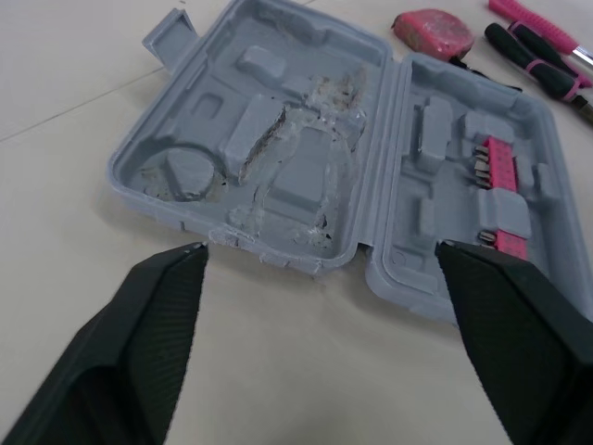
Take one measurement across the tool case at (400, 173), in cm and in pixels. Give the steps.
Real size ≈ 26.0 cm
Edge pixels: (161, 92), (581, 235)
Apparent size = √((581 − 161)² + (235 − 92)²) = 444 px
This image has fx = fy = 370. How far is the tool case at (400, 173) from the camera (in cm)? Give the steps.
Depth = focal length × real size / apparent size = 370 × 26.0 / 444 = 21.7 cm
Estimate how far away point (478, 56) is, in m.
0.34
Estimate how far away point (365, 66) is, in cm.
27.4
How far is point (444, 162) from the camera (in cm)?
23.5
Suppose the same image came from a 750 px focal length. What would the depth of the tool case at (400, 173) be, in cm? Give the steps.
Depth = focal length × real size / apparent size = 750 × 26.0 / 444 = 43.9 cm
